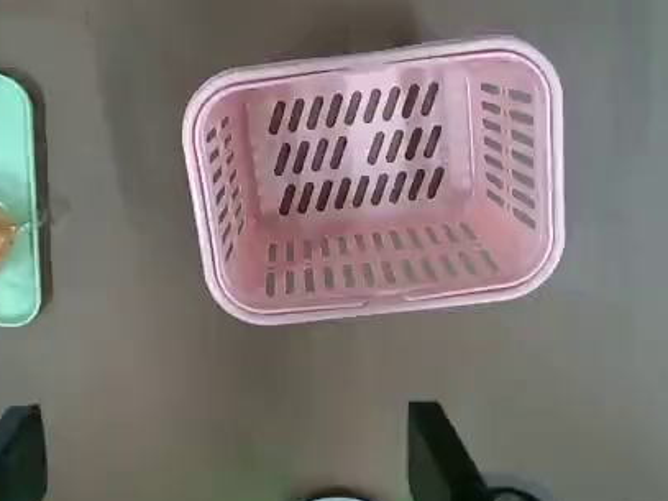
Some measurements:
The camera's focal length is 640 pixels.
(1) Width of the small pink basket please. No need to be exact.
Solution: The small pink basket: about 27 cm.
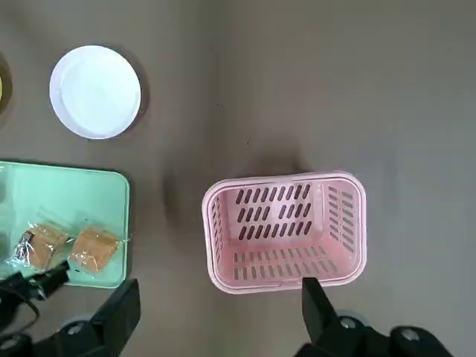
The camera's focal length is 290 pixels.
(2) Width of the white plate please. No need to be exact.
Solution: The white plate: about 18 cm.
